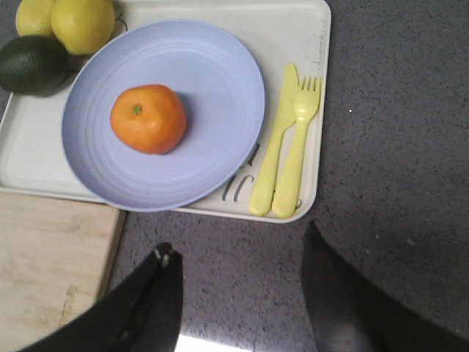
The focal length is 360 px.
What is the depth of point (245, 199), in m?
0.356
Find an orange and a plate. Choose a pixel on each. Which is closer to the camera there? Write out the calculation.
Orange: at (149, 120), depth ~ 33.7 cm
Plate: at (194, 58), depth ~ 41.9 cm
Comparison: 33.7 < 41.9
Closer: orange
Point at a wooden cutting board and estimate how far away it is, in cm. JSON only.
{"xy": [59, 243], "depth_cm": 37.0}
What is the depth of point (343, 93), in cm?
37.5
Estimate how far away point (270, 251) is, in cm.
34.1
